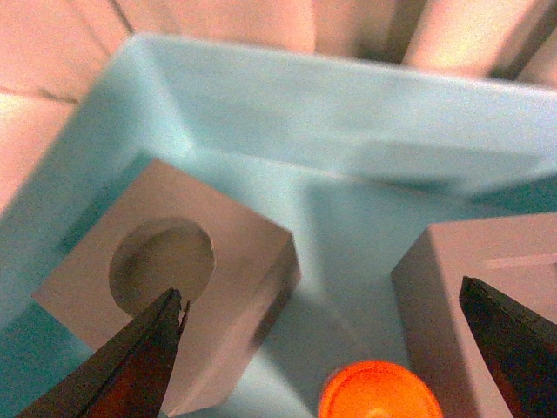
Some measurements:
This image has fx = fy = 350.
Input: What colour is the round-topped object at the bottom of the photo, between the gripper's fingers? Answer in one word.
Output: Orange
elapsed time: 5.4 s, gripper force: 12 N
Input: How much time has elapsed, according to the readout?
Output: The elapsed time is 5.4 s.
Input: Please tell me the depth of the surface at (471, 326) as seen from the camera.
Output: 9.7 centimetres
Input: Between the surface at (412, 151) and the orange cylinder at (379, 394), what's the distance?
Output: 15.3 centimetres
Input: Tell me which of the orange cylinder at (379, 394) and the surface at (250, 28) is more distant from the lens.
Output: The surface at (250, 28)
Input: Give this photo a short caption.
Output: Gripper over blocks in a bin
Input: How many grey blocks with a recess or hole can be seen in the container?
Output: Two blocks
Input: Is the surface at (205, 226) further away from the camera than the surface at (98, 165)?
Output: No
